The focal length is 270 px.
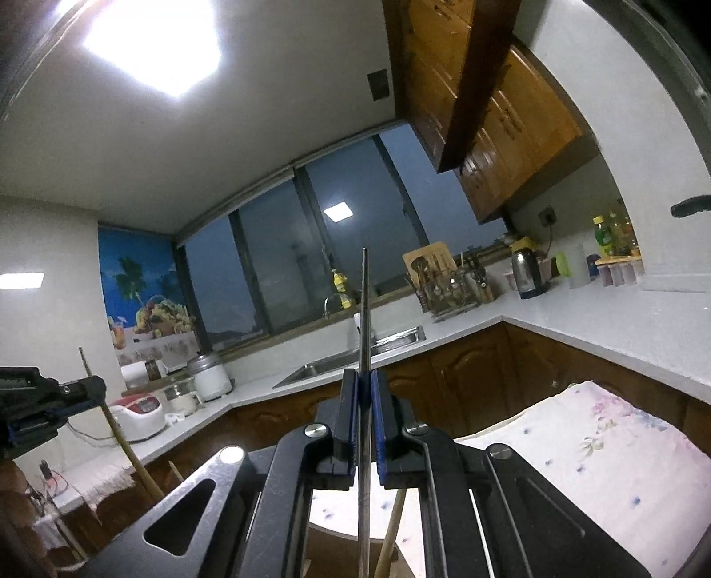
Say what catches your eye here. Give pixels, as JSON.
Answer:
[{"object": "thin metal chopstick", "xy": [365, 311]}]

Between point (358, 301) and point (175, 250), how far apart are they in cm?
173.5

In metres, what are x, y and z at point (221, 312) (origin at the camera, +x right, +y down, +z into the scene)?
(-1.127, 0.072, 2.040)

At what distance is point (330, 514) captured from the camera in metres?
0.33

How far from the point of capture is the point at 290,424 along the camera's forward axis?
4.037ft

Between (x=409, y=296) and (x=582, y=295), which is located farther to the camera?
(x=409, y=296)

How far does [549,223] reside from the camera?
1.22 meters

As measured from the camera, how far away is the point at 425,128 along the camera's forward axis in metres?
1.40

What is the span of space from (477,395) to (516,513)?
4.032 feet

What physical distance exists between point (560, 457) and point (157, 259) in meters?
2.56

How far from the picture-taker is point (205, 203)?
187.3 cm

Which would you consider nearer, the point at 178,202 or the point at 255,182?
the point at 178,202

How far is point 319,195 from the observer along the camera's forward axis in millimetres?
1904

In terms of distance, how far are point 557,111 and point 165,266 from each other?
262.1 cm

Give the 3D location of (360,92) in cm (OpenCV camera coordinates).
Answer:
(0.2, -132.1, 134.0)

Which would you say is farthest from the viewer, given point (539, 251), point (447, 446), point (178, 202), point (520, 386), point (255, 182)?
point (255, 182)

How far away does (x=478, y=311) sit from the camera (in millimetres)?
1334

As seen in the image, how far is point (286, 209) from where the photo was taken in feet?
6.37
